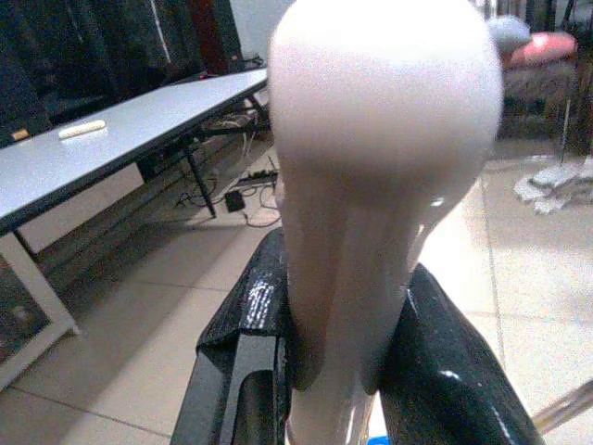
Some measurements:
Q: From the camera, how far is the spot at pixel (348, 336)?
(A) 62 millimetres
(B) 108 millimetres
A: A
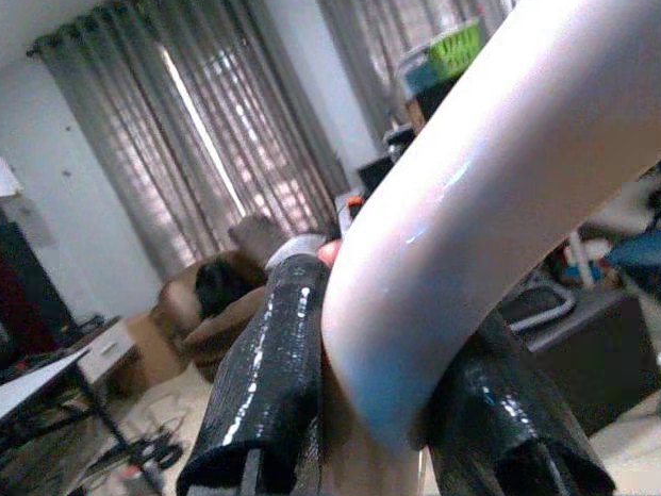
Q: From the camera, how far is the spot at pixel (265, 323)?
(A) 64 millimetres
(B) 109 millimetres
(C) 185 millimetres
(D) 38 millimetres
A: A
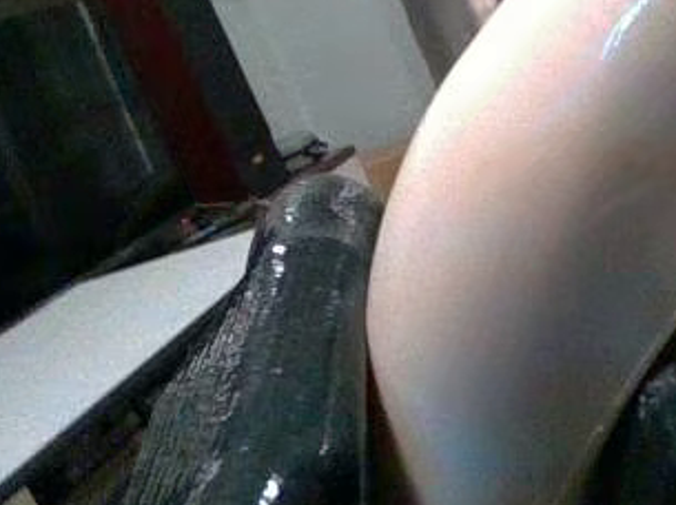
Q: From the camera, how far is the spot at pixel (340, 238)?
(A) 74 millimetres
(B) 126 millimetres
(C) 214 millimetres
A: A
